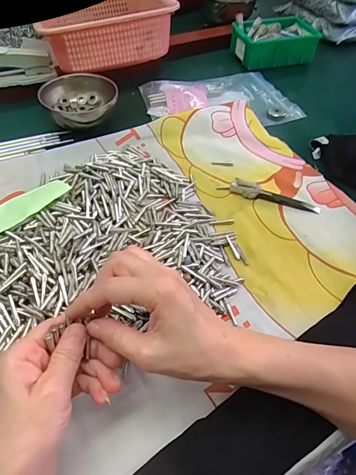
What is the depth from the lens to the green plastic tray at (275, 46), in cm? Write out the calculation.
Edge pixels: (230, 46), (320, 37)
Physical size across the line of sight ≈ 17.5 cm
Apparent size = √((320 - 230)² + (46 - 37)²) = 90 px
Focal length ≈ 360 px
Depth = focal length × physical size / apparent size = 360 × 17.5 / 90 = 70.0 cm
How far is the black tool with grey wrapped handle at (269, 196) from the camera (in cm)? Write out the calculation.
Edge pixels: (229, 184), (319, 211)
Physical size across the line of sight ≈ 11.4 cm
Apparent size = √((319 - 229)² + (211 - 184)²) = 94 px
Depth = focal length × physical size / apparent size = 360 × 11.4 / 94 = 43.7 cm
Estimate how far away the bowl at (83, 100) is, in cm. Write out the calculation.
Edge pixels: (37, 97), (118, 97)
Physical size across the line of sight ≈ 11.6 cm
Apparent size = 118 - 37 = 81 px
Depth = focal length × physical size / apparent size = 360 × 11.6 / 81 = 51.6 cm
